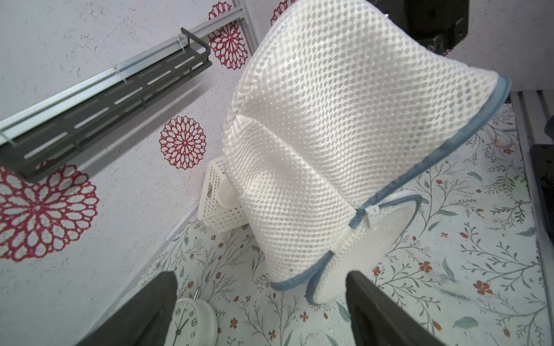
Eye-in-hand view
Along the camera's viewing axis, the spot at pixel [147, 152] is twenty-two inches out.
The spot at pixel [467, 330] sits ten inches from the camera.
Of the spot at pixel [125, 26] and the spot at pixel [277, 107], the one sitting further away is the spot at pixel [125, 26].
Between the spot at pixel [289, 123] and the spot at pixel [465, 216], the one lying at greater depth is the spot at pixel [465, 216].
